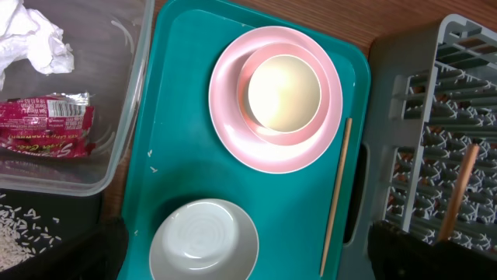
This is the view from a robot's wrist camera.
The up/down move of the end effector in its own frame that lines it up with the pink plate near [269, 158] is 3.7in down.
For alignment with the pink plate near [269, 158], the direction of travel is right.
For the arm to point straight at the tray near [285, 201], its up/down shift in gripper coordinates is 6.3in down.
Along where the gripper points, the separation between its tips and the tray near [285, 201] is 8.4in.
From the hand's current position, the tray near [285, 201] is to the right.
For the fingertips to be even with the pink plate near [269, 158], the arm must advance 8.6in.
